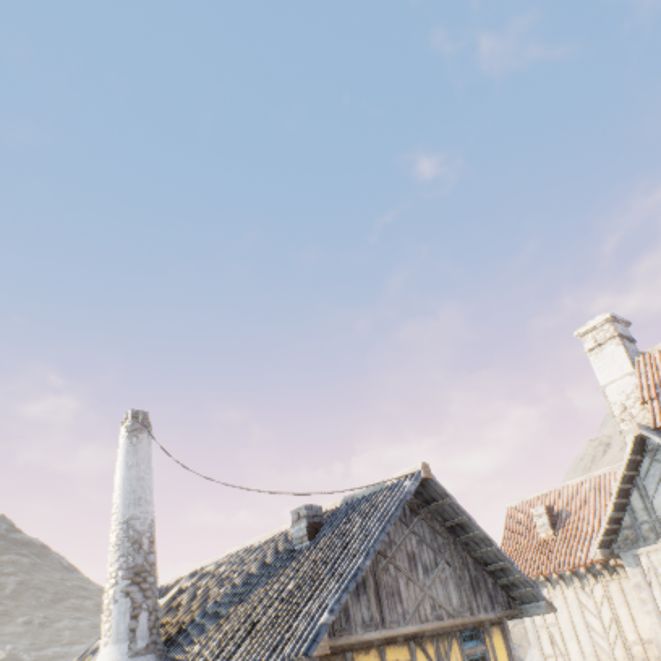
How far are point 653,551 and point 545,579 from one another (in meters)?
4.12

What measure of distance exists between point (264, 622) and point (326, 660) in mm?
1285

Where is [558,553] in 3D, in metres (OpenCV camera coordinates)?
(7.66, 7.59, 16.42)

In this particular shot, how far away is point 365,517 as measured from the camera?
9.89 m

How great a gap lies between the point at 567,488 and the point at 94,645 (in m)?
17.2

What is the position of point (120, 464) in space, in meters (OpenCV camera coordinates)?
(-5.16, 3.41, 12.63)

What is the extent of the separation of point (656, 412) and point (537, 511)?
19.3 feet

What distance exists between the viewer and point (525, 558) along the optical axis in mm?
17289

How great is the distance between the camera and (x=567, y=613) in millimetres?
15579

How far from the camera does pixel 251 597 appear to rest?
10064 mm

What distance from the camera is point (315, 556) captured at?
969cm

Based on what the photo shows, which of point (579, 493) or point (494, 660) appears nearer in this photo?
point (494, 660)

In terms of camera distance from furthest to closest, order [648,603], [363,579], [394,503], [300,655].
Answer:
1. [648,603]
2. [394,503]
3. [363,579]
4. [300,655]

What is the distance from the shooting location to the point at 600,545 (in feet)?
45.3

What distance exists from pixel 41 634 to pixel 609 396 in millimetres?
86853

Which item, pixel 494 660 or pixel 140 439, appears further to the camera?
pixel 140 439

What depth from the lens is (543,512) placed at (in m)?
17.8

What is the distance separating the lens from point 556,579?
15940 millimetres

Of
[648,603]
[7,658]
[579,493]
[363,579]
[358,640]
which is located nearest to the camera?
[358,640]

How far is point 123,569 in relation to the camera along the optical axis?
11088 millimetres

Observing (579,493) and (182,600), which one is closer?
(182,600)

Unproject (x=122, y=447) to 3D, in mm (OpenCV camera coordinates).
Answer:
(-5211, 3064, 12903)

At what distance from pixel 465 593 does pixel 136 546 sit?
24.2 ft
